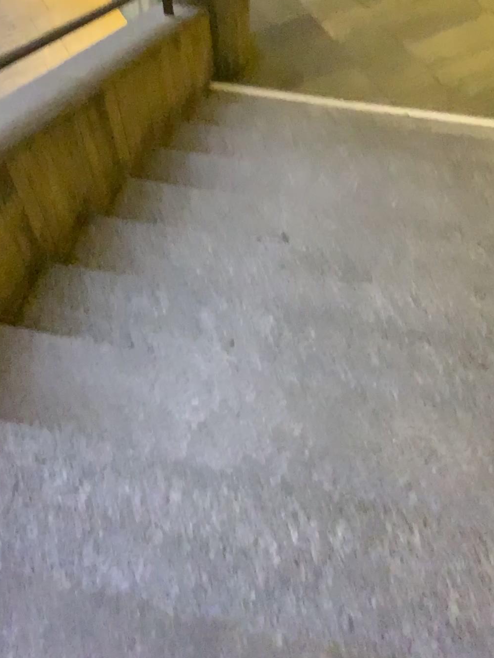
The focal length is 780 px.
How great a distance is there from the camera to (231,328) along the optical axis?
7.39ft

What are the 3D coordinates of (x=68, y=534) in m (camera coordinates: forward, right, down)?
(1.61, -0.36, 0.42)

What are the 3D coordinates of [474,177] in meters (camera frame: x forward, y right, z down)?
(3.40, 1.00, -0.66)

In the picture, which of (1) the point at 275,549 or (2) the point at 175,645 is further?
(1) the point at 275,549

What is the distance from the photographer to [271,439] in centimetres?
187

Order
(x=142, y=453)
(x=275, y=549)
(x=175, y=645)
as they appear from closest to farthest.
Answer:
1. (x=175, y=645)
2. (x=275, y=549)
3. (x=142, y=453)

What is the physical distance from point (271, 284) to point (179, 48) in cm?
156

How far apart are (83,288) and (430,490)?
3.90 feet

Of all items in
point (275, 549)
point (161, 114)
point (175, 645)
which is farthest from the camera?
point (161, 114)

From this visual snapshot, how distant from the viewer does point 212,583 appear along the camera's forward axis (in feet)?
5.08

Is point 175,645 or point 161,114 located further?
point 161,114

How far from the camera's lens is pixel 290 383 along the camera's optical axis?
2.03m

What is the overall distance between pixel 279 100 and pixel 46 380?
2597mm

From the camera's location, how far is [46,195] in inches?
90.8

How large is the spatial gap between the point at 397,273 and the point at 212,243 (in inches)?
25.0

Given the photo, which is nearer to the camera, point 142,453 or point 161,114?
point 142,453

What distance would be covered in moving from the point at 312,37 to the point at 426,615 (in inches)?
149

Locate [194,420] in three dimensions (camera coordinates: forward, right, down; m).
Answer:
(1.91, -0.13, 0.22)

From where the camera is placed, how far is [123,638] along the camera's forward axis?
137 centimetres

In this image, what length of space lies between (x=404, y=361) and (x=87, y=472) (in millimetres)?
954

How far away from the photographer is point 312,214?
2956mm

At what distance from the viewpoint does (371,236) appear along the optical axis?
9.30ft

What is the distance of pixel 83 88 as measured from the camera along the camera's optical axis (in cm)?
250
